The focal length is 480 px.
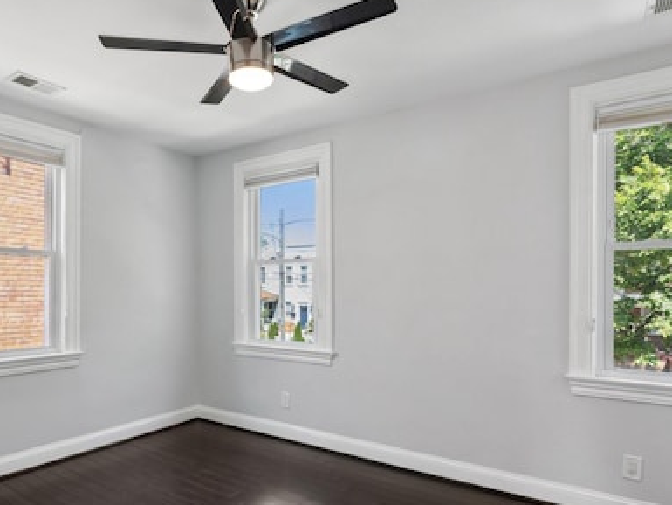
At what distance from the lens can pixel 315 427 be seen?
3938 millimetres

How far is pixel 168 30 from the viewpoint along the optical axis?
2.53m

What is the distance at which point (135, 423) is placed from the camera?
12.9ft

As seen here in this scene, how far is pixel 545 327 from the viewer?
317 cm

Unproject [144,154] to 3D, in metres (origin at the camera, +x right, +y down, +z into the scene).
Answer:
(-1.76, -0.88, 4.26)

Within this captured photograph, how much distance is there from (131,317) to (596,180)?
357 cm

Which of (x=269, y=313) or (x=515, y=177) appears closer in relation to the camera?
(x=515, y=177)

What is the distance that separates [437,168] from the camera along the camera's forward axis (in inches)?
142

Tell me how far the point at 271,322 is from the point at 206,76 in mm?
2220

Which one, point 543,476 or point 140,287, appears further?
point 140,287

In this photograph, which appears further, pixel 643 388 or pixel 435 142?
pixel 435 142

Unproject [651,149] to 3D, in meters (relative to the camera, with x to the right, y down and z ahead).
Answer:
(1.78, -0.57, 3.10)

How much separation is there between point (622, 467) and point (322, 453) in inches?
78.3

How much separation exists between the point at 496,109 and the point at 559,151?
0.49 metres

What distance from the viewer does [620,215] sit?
10.3 feet

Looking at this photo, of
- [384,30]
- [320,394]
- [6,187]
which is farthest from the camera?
[320,394]

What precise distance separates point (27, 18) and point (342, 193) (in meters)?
2.38

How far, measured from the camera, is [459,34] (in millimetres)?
2773

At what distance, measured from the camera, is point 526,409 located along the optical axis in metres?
3.17

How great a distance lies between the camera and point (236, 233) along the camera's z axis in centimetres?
452

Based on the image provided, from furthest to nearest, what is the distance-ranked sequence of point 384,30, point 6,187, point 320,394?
point 320,394 > point 6,187 > point 384,30

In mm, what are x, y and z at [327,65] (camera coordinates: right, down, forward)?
(-79, -1108, 3016)

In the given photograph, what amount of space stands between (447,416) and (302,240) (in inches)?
72.4
